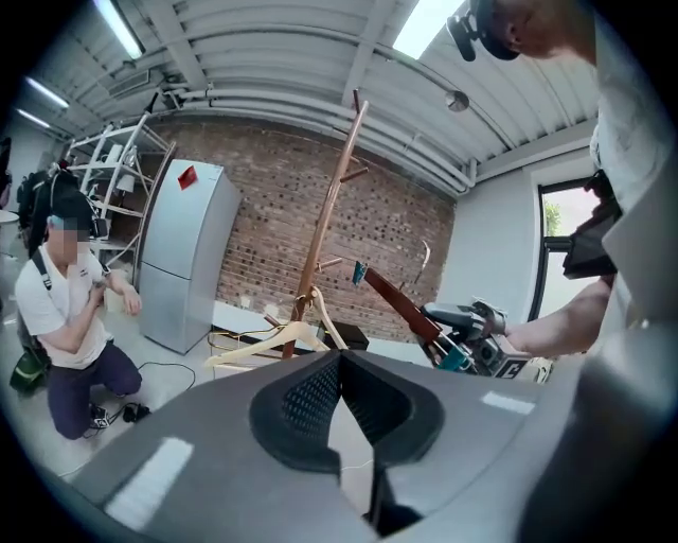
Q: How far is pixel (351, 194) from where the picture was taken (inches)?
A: about 65.9 inches
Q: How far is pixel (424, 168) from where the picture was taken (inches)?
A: about 64.4 inches
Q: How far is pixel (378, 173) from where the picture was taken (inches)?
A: about 67.8 inches
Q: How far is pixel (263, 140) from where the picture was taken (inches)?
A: about 56.7 inches
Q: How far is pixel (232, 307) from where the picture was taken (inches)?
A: about 58.5 inches
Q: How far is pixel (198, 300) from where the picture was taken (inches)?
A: about 42.4 inches
